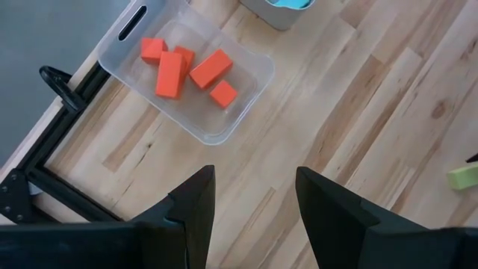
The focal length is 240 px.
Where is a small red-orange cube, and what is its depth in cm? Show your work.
Pixel: (222, 93)
Edge pixels: (216, 86), (231, 102)
Size in pixels = √((231 - 216)² + (102 - 86)²) = 22 px
Physical size ≈ 3.3 cm
Distance = focal length × physical size / size in pixels = 240 × 3.3 / 22 = 36.0 cm
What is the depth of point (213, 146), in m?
0.380
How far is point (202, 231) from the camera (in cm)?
8.2
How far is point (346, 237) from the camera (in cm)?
6.6
